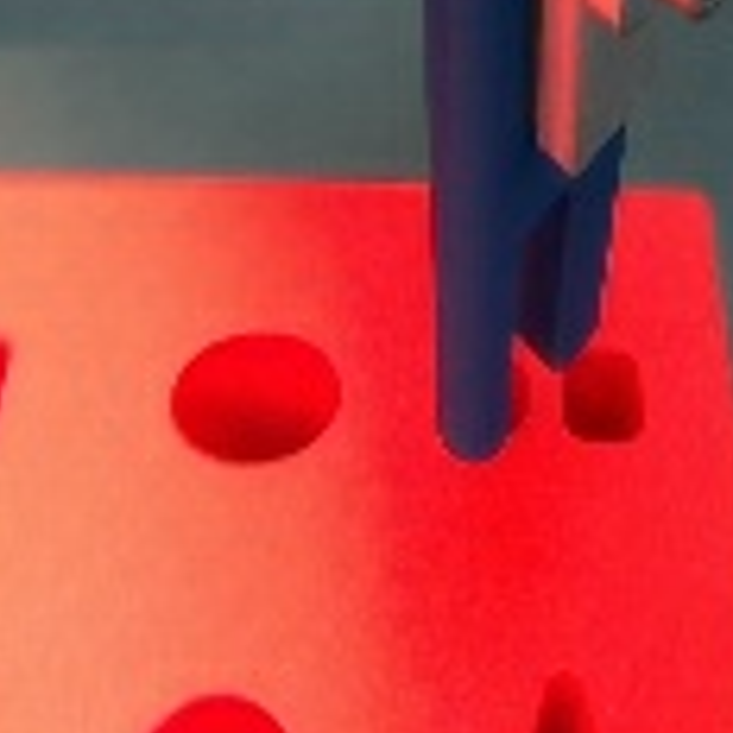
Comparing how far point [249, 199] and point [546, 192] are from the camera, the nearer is point [546, 192].
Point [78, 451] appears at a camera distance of twenty-two centimetres.
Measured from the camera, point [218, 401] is twenty-four centimetres away.
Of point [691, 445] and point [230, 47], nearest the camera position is point [691, 445].
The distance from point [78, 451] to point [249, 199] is six centimetres.
